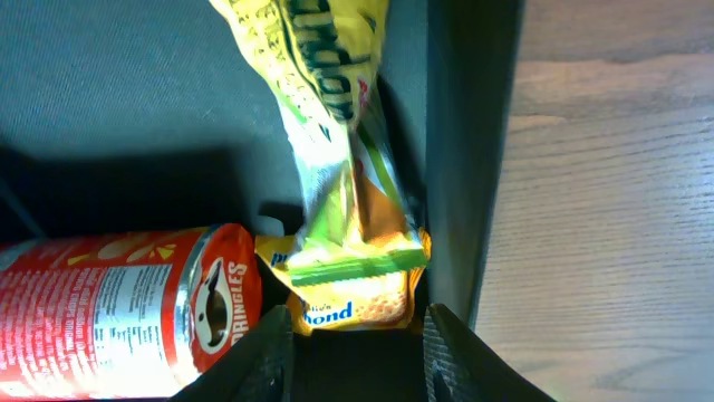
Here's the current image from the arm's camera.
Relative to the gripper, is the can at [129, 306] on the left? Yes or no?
yes
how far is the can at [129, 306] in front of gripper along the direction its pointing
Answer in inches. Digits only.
0.9
